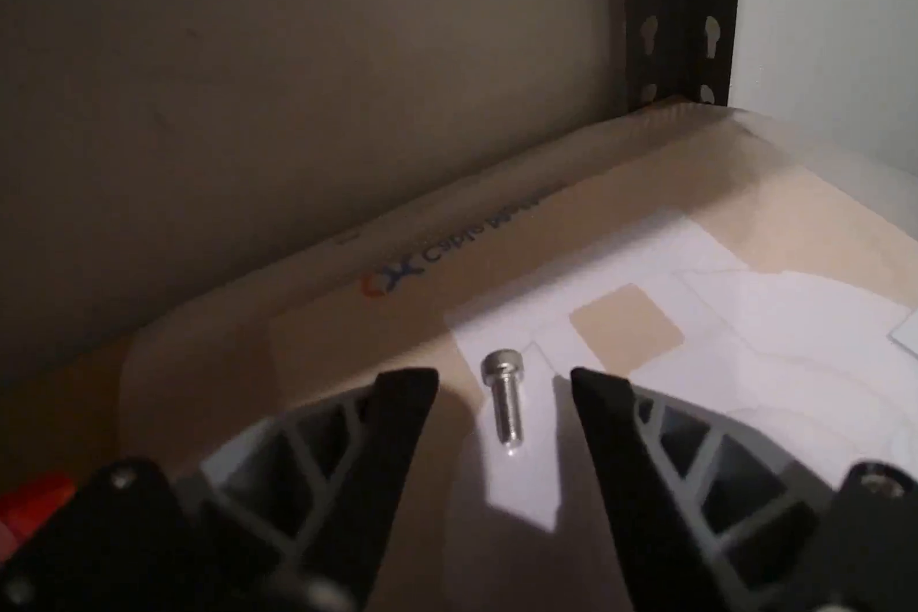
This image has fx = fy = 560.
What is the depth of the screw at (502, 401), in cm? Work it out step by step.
Real size ≈ 2.4 cm
Endpoints: (502, 349), (502, 444)
Apparent size = 444 - 349 = 95 px
Depth = focal length * real size / apparent size = 560 * 2.4 / 95 = 14.1 cm
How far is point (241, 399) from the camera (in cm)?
15.0
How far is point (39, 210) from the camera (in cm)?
20.1
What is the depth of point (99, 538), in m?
0.058
